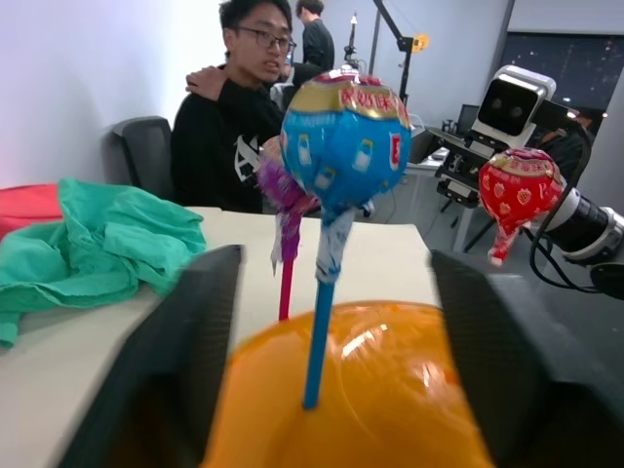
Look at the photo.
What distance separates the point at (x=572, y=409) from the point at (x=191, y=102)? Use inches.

Somewhere around 39.1 inches.

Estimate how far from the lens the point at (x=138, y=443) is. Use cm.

6.2 centimetres.

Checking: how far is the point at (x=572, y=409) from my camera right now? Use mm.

It's roughly 63 millimetres from the lens.

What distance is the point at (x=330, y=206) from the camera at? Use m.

Approximately 0.117 metres.

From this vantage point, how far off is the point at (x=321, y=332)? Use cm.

Maybe 12.3 centimetres.

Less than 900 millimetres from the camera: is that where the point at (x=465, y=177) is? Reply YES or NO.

YES

